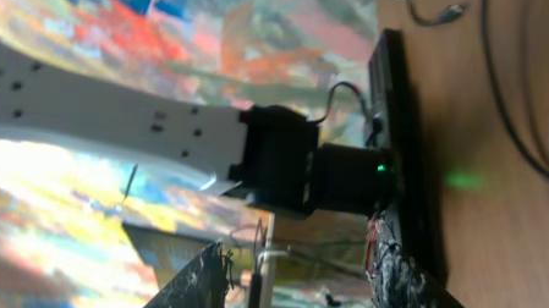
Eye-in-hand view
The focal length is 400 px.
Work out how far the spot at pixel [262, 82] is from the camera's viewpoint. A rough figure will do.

110cm.

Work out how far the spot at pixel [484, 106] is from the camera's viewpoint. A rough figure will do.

27cm.

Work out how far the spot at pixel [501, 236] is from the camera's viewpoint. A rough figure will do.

23cm.

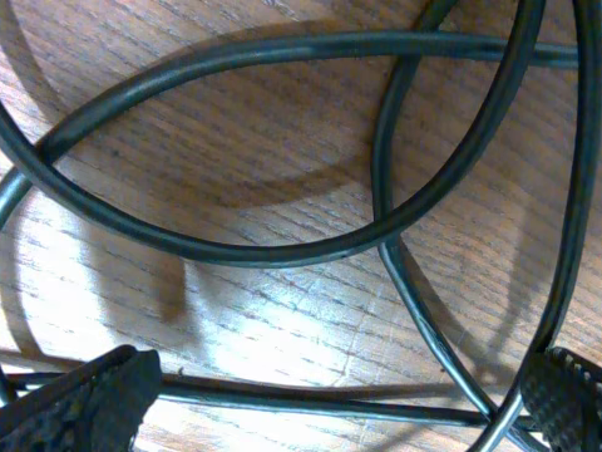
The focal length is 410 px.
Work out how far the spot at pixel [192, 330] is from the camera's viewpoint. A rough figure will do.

11cm.

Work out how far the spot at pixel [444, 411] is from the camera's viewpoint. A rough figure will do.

12cm.

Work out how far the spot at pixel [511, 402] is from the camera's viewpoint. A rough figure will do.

11cm.

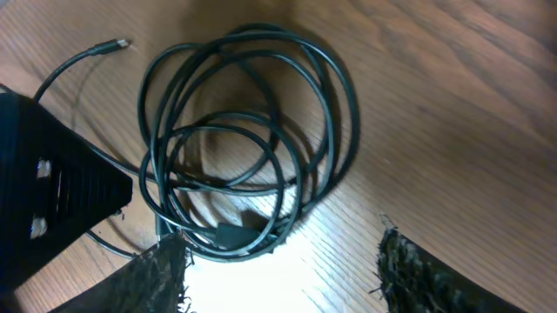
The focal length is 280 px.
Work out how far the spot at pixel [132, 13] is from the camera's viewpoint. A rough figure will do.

24cm.

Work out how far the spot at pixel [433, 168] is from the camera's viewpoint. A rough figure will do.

16cm.

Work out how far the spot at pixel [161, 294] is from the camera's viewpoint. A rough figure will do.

8cm.

